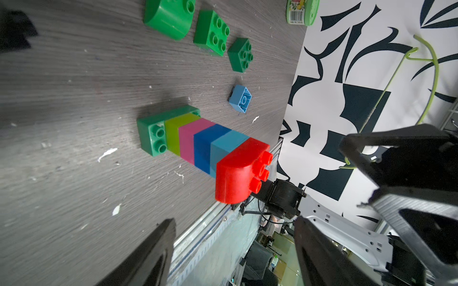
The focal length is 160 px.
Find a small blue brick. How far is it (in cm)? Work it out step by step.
Position in the image: (215, 131)
Opposite edges: (195, 166), (216, 124)
Size in the image = √((216 - 195)² + (166 - 124)²) = 47 px
Physical size ≈ 4.1 cm
Distance from the camera = focal length × physical size / size in the image = 160 × 4.1 / 47 = 14.0 cm
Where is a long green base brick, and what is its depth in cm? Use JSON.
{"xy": [151, 124], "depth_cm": 14.4}
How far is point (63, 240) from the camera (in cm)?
12.9
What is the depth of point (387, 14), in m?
0.48
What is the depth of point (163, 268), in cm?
8.9
